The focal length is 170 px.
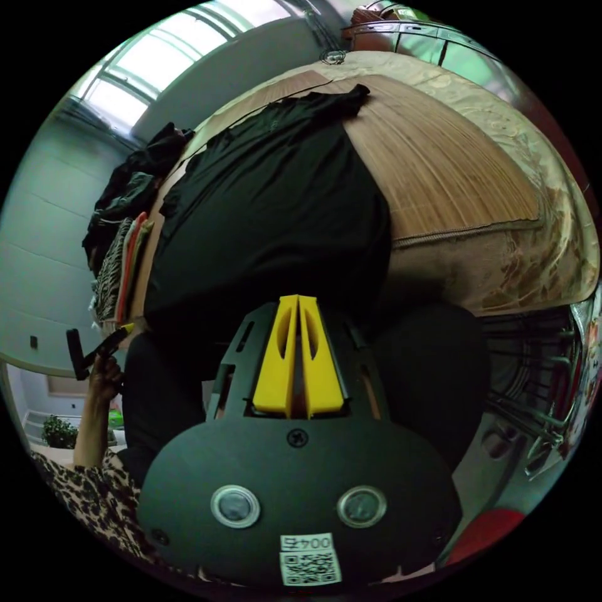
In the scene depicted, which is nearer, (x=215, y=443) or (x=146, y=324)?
(x=215, y=443)

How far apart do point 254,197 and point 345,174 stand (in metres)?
0.15

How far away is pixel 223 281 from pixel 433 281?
28.0cm

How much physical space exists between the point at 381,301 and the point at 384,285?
0.079 ft

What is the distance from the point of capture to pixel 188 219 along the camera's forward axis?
13.92 inches

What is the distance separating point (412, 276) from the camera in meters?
0.17

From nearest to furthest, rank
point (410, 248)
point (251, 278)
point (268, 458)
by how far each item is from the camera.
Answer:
point (268, 458), point (410, 248), point (251, 278)

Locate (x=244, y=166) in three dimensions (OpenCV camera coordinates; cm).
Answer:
(-13.0, -30.7, 30.3)

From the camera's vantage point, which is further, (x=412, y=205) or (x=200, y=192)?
(x=200, y=192)

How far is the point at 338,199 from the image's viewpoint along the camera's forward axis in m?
0.19

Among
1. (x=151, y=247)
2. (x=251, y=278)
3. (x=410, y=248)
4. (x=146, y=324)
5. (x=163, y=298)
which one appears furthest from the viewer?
(x=151, y=247)

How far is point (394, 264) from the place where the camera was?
165 millimetres

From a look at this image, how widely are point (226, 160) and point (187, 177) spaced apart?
0.26 m

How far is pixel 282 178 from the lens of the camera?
0.793ft

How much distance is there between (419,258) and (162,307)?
47.7cm

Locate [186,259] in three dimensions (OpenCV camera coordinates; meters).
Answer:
(-0.240, -0.094, 0.307)

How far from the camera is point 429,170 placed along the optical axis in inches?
5.91

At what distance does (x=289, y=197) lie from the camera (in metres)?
0.23

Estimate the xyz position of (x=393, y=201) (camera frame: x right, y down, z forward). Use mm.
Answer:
(106, -121, 167)

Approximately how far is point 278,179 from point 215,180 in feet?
0.77

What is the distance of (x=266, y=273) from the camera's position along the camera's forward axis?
0.697ft

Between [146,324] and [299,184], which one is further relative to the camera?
[146,324]

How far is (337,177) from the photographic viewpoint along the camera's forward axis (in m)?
0.20
